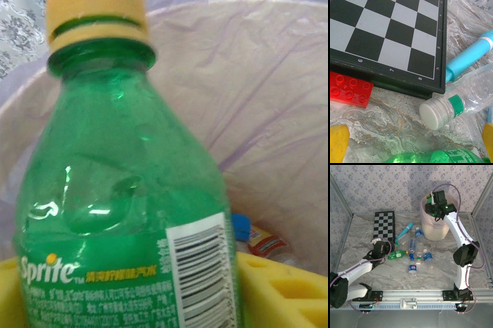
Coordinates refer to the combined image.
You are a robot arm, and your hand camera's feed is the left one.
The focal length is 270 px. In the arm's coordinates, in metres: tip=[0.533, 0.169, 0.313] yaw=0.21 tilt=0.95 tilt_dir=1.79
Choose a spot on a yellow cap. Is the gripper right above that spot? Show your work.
Yellow cap: at (96, 11)
Where the gripper would land: (135, 265)
Gap right in the image ≈ -0.009 m
Gap up in the image ≈ 0.058 m
Image right, in the arm's axes = (cos(yaw), sin(yaw)) = (cos(0.21), sin(0.21)) = (0.978, 0.208)
Image up, in the arm's axes = (-sin(yaw), cos(yaw)) = (-0.208, 0.978)
Move = gap right * image right + gap up * image up = -0.009 * (0.978, 0.208) + 0.058 * (-0.208, 0.978) = (-0.021, 0.055) m
Goal = tip + move = (0.533, 0.169) + (-0.021, 0.055) = (0.512, 0.224) m
Length of the move = sqrt((-0.021)^2 + 0.055^2) = 0.059 m
Lined up (within 0.02 m)? 0.059 >= 0.02, so no
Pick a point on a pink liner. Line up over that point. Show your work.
Pink liner: at (282, 102)
Where the gripper would land: (135, 265)
Gap right in the image ≈ 0.100 m
Gap up in the image ≈ 0.106 m
Image right, in the arm's axes = (cos(yaw), sin(yaw)) = (cos(0.21), sin(0.21)) = (0.978, 0.208)
Image up, in the arm's axes = (-sin(yaw), cos(yaw)) = (-0.208, 0.978)
Move = gap right * image right + gap up * image up = 0.100 * (0.978, 0.208) + 0.106 * (-0.208, 0.978) = (0.076, 0.124) m
Goal = tip + move = (0.533, 0.169) + (0.076, 0.124) = (0.609, 0.293) m
Length of the move = sqrt(0.076^2 + 0.124^2) = 0.145 m
Lined up before the move (within 0.02 m)? 0.145 >= 0.02, so no
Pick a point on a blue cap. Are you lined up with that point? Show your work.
Blue cap: at (241, 225)
Where the gripper would land: (135, 265)
Gap right in the image ≈ 0.088 m
Gap up in the image ≈ 0.047 m
Image right, in the arm's axes = (cos(yaw), sin(yaw)) = (cos(0.21), sin(0.21)) = (0.978, 0.208)
Image up, in the arm's axes = (-sin(yaw), cos(yaw)) = (-0.208, 0.978)
Move = gap right * image right + gap up * image up = 0.088 * (0.978, 0.208) + 0.047 * (-0.208, 0.978) = (0.076, 0.064) m
Goal = tip + move = (0.533, 0.169) + (0.076, 0.064) = (0.609, 0.233) m
Length of the move = sqrt(0.076^2 + 0.064^2) = 0.099 m
Lined up (within 0.02 m)? 0.099 >= 0.02, so no
